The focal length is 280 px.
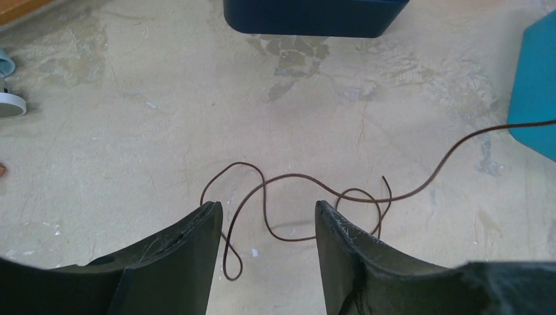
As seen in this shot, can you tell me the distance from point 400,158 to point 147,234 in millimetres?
244

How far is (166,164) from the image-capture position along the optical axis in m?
0.24

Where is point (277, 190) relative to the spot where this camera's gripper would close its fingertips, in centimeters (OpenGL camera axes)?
(0.4, -0.2, -10.5)

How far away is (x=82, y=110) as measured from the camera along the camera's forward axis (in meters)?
0.23

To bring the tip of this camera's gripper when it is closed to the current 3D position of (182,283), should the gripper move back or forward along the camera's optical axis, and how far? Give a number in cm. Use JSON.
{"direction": "back", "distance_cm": 6.1}

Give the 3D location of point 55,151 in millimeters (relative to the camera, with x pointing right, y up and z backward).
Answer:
(-181, 7, -222)

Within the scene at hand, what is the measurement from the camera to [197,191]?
238 mm

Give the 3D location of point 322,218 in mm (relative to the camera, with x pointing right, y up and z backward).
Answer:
(17, -25, -123)

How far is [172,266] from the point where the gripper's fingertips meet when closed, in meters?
0.07

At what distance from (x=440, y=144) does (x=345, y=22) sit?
0.16m

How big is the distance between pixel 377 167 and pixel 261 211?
0.406 ft

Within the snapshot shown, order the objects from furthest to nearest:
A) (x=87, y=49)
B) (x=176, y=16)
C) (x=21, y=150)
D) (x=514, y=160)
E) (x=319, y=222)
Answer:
(x=514, y=160) → (x=176, y=16) → (x=87, y=49) → (x=21, y=150) → (x=319, y=222)

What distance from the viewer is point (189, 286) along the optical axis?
9.4cm

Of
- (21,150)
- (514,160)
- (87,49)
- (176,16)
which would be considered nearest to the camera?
(21,150)

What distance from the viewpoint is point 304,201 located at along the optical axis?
255mm

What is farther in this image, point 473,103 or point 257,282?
point 473,103

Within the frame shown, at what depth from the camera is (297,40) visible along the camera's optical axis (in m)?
0.29

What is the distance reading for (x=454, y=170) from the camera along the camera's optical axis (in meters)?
0.30

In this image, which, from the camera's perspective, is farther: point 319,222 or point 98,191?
point 98,191

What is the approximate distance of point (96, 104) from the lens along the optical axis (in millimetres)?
237

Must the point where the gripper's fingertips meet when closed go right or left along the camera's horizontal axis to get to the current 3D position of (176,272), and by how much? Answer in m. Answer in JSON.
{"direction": "left", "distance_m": 0.023}

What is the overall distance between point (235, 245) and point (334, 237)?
155 mm

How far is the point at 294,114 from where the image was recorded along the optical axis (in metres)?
0.27

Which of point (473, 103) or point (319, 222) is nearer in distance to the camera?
point (319, 222)

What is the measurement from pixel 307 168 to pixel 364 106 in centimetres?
9.3

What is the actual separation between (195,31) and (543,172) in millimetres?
416

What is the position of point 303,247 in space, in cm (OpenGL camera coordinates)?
(1.8, -7.6, -24.5)
